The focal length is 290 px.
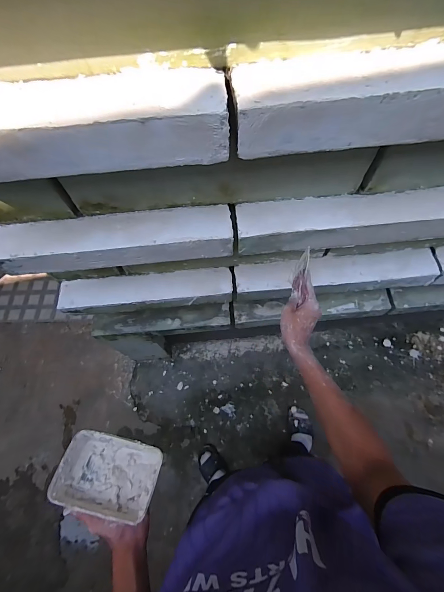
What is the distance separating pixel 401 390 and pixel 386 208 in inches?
47.94

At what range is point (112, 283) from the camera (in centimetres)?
89.4

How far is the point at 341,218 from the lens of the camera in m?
0.618

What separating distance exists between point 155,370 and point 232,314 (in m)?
0.645

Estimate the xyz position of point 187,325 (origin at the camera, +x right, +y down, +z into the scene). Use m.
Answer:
(-0.134, 0.113, 1.130)

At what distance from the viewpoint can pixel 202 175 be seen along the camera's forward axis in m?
0.576

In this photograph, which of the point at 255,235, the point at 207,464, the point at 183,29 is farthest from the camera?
the point at 207,464

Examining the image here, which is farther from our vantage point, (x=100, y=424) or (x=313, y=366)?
(x=100, y=424)

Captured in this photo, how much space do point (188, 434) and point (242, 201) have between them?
3.975 ft

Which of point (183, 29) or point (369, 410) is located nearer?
point (183, 29)

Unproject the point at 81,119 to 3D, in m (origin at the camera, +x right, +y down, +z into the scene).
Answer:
(-0.174, -0.218, 0.360)

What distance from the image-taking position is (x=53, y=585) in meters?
1.187

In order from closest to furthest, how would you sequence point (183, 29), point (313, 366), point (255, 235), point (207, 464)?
point (183, 29)
point (313, 366)
point (255, 235)
point (207, 464)

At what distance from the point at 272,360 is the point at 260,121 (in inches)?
51.79

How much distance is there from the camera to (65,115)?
1.186 ft

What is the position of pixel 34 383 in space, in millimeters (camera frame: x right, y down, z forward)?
(-1013, 471, 1568)

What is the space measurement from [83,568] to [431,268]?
1.758 m

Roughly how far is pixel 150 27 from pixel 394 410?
1.685 metres

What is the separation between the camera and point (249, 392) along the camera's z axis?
150.0cm

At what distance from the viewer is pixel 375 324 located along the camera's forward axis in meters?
1.562

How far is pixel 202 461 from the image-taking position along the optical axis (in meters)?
1.352

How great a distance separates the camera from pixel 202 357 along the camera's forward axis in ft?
5.080
